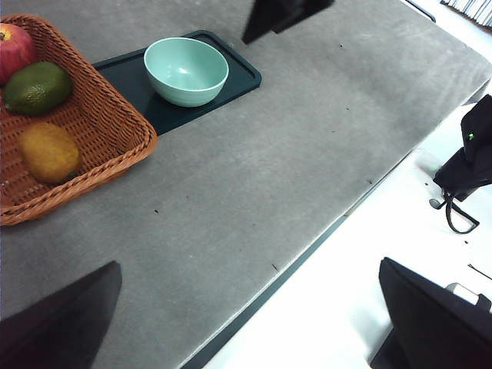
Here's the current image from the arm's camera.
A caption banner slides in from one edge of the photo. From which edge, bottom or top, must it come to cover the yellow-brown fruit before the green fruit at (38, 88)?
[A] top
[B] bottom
B
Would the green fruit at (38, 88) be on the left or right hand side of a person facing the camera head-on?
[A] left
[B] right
B
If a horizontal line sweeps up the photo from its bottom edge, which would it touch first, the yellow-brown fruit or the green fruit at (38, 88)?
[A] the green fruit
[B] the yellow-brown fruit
B
